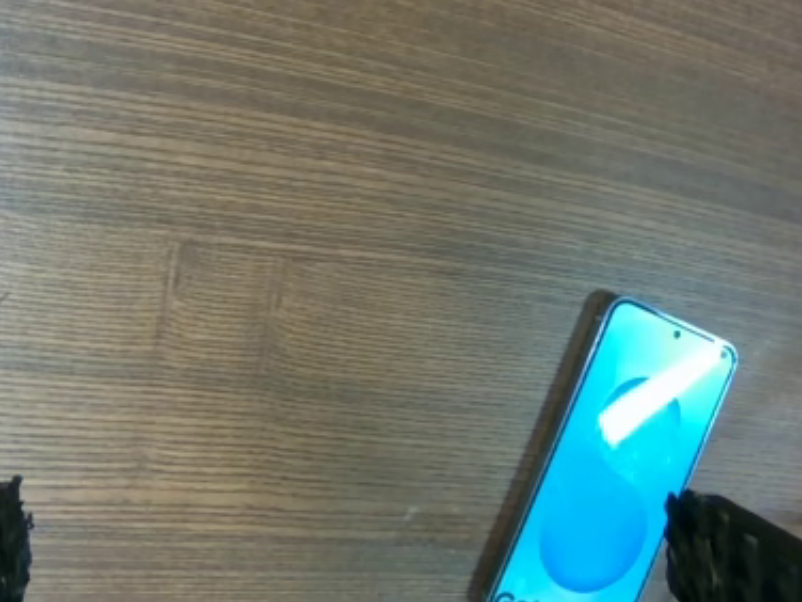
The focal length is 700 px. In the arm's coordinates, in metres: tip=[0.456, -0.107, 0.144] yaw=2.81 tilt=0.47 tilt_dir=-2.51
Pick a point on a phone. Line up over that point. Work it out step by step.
Phone: pixel (651, 381)
Where the gripper would land: (236, 341)
Error right in the picture ≈ 0.169 m
Error up in the picture ≈ -0.022 m
Picture right, in the arm's axes = (cos(yaw), sin(yaw)) = (cos(2.81), sin(2.81)) = (-0.946, 0.326)
Picture up, in the arm's axes = (-sin(yaw), cos(yaw)) = (-0.326, -0.946)
Move = error right · picture right + error up · picture up = 0.169 · (-0.946, 0.326) + (-0.022) · (-0.326, -0.946) = (-0.153, 0.076) m
Goal = tip + move = (0.456, -0.107) + (-0.153, 0.076) = (0.303, -0.031) m
Distance to move = √((-0.153)² + 0.076²) = 0.171 m
Lined up before moving (within 0.02 m)? 0.171 ≥ 0.02, so no
